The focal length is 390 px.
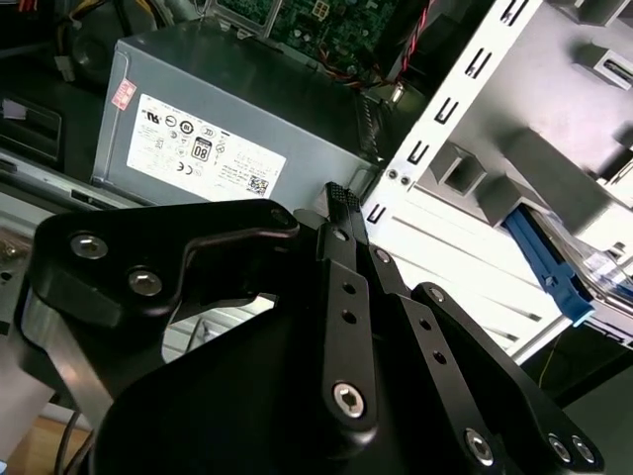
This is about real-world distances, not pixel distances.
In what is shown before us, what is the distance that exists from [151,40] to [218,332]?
0.391 metres

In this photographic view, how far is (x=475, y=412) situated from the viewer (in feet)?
0.240

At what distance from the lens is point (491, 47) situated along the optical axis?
0.156m

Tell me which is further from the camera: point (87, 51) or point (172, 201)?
point (87, 51)

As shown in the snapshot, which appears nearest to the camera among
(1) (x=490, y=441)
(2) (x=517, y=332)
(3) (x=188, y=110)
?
(1) (x=490, y=441)

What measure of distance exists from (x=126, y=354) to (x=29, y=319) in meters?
0.023

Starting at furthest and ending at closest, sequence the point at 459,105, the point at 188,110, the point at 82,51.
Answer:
1. the point at 82,51
2. the point at 188,110
3. the point at 459,105

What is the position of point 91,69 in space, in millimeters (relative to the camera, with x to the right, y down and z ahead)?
(-189, -140, 327)

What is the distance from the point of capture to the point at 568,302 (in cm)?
25.2

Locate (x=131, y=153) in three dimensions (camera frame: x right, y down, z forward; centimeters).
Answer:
(-9.8, -4.4, 20.8)

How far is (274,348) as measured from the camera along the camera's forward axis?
7.8cm

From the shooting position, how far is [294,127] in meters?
0.196

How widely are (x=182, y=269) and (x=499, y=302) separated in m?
0.456

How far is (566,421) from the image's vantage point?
0.284 feet

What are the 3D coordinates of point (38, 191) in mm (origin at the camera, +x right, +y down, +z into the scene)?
(-153, -24, 213)

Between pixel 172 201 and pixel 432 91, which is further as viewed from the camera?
pixel 172 201

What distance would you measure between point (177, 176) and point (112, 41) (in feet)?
0.614

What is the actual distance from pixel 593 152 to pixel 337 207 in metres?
0.318

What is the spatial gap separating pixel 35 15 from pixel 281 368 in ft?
1.109

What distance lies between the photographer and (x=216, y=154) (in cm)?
20.6

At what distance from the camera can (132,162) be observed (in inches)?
8.27

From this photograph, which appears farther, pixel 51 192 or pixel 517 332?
pixel 517 332

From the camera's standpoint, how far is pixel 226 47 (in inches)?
9.75
